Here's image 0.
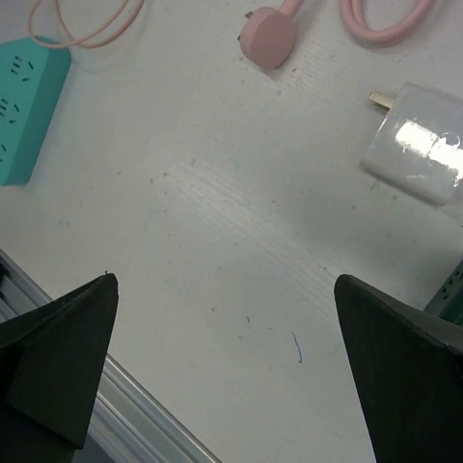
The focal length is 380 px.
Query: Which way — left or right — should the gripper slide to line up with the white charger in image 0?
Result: right
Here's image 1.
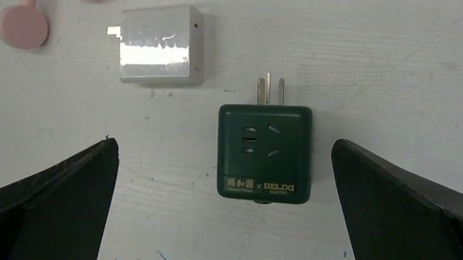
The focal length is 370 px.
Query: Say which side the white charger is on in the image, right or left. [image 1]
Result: left
